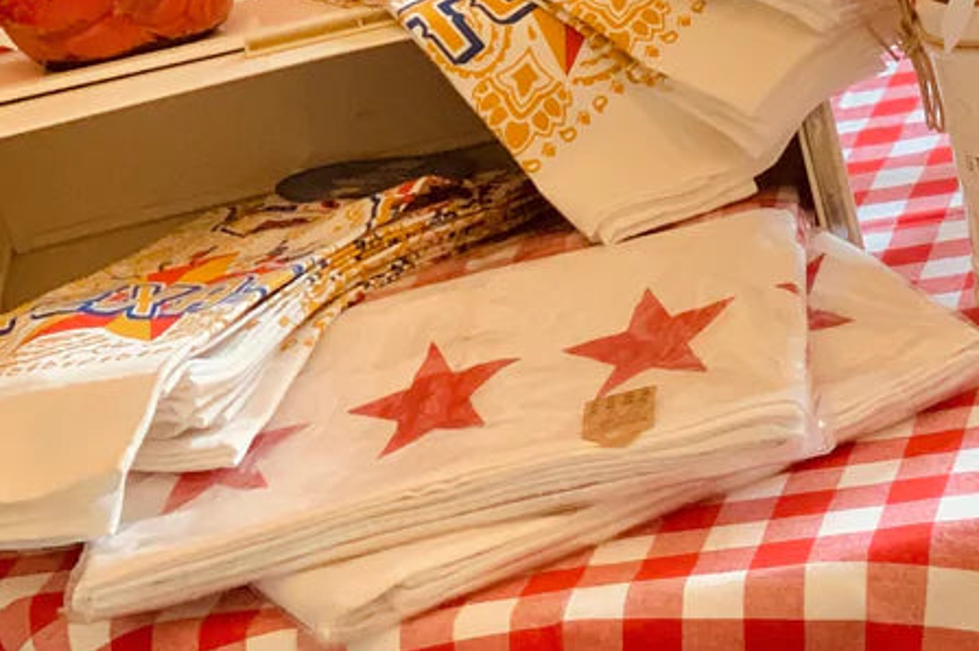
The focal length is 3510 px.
What is the real-world size of the white napkin with red stars located at <494, 411> at its longest? Reply in plain English. Answer: End to end, the white napkin with red stars located at <494, 411> spans about 0.28 m.
depth of the white napkin with red stars located at <494, 411>
Reply in plain English. Answer: The white napkin with red stars located at <494, 411> appears at a camera distance of 1.25 m.
